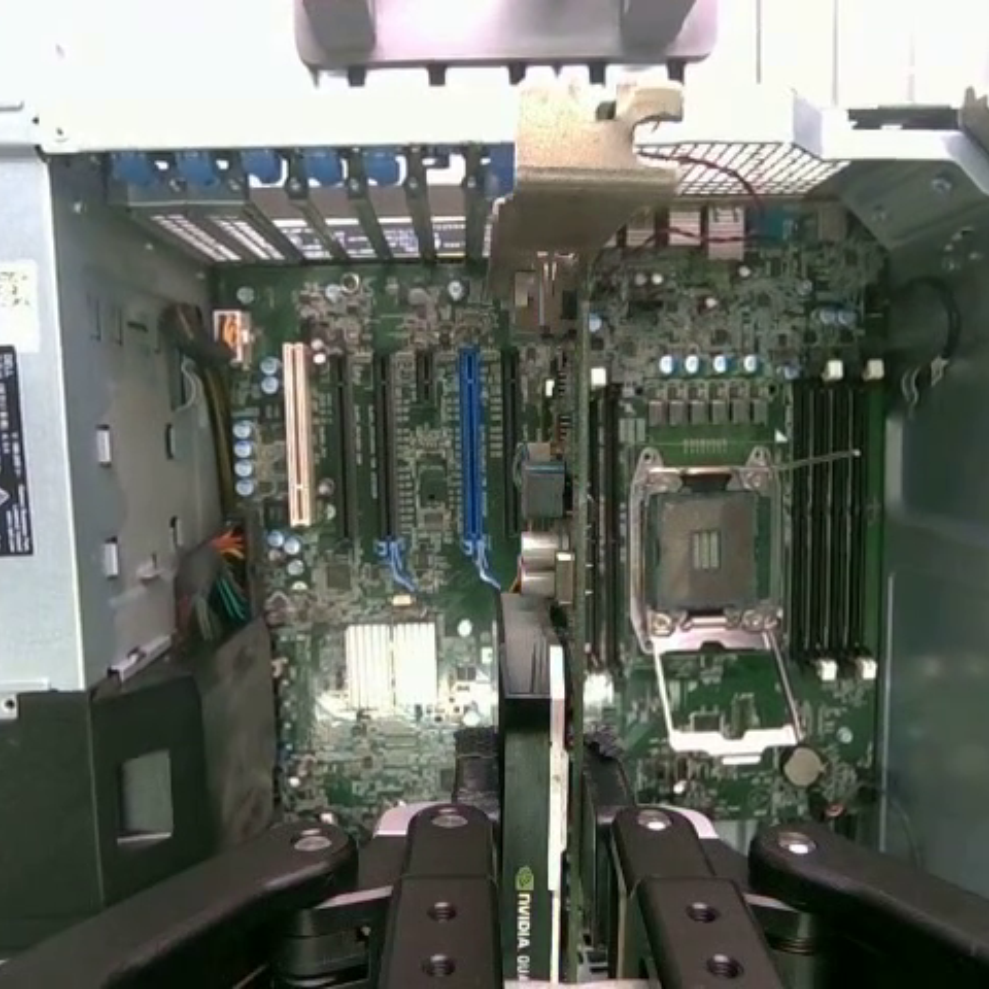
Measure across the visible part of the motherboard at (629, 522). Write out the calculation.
Actual size ≈ 30.6 cm
Edges: (261, 548), (878, 506)
Apparent size = √((878 − 261)² + (548 − 506)²) = 618 px
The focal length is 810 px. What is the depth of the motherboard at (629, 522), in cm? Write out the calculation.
Depth = focal length × actual size ÷ apparent size = 810 × 30.6 ÷ 618 = 40.1 cm
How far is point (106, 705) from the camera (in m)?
0.26
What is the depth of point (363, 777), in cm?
40.8
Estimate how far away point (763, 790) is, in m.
0.42
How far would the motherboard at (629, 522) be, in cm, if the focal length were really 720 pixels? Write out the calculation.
Depth = focal length × actual size ÷ apparent size = 720 × 30.6 ÷ 618 = 35.7 cm
